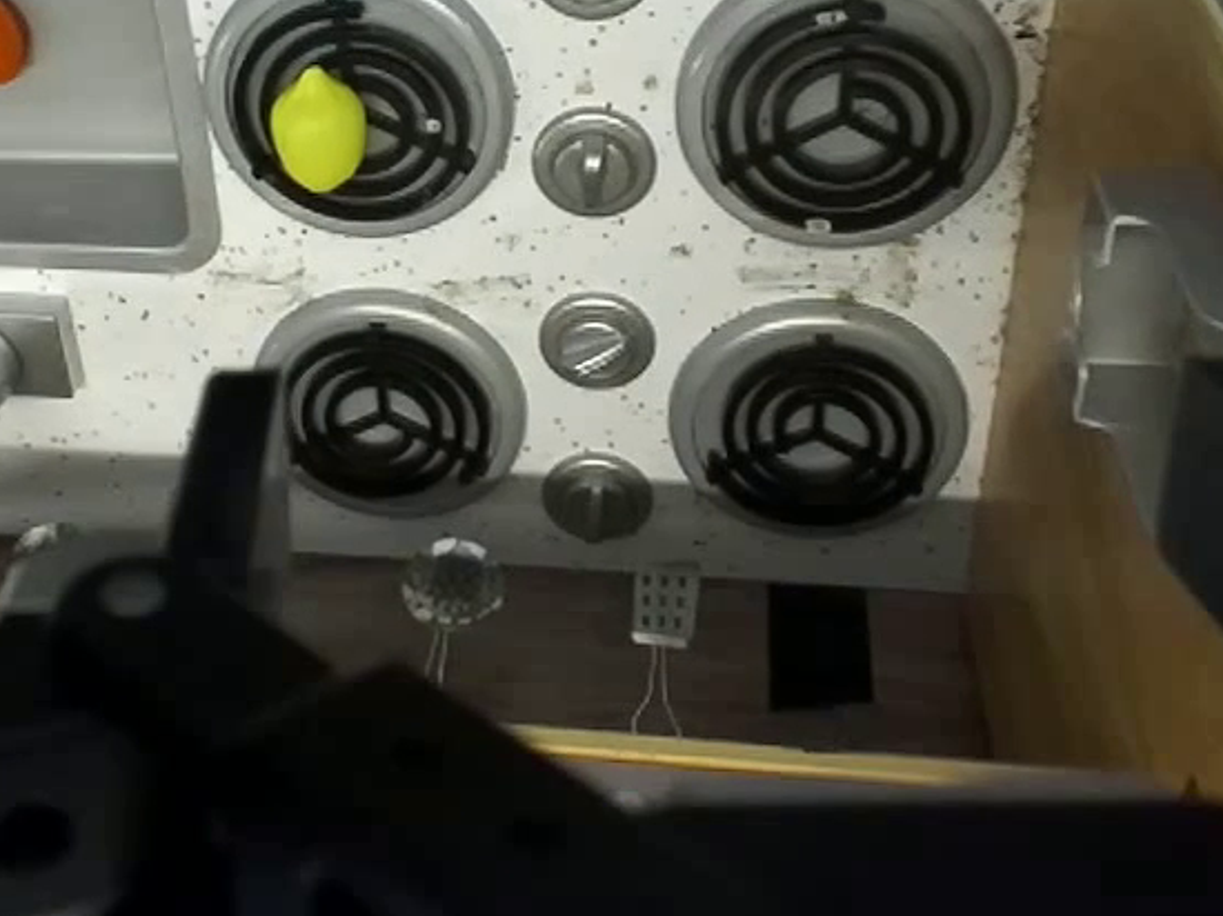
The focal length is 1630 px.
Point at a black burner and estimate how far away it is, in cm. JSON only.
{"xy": [841, 118], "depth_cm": 65.0}
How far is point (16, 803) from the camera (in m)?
0.100
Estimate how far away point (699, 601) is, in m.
0.784
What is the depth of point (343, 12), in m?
0.662
